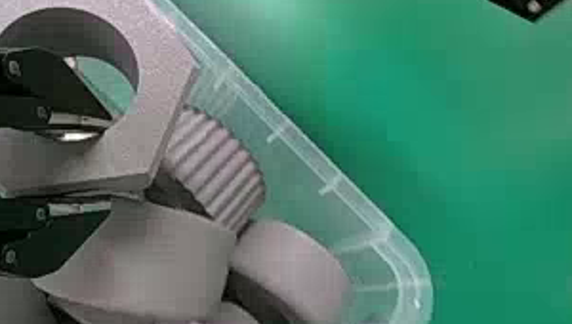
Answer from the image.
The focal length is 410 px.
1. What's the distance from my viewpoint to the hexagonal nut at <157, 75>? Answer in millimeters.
151 mm
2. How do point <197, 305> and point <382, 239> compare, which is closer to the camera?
point <197, 305>
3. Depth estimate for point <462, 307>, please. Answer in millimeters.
457 mm
